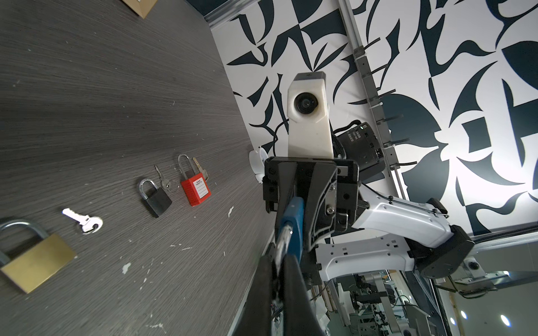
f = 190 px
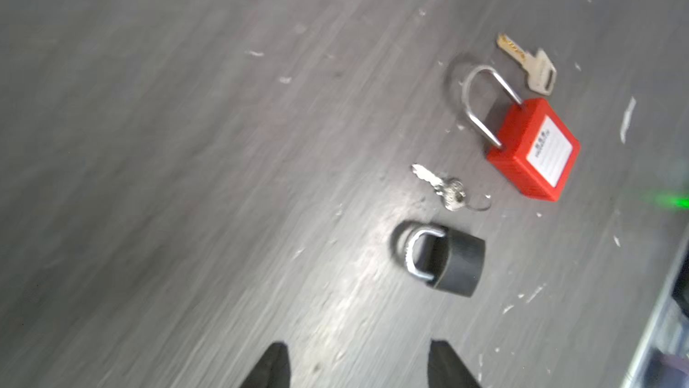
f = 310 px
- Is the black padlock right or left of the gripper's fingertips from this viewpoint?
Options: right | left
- right
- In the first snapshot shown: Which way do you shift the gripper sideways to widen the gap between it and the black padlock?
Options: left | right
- right
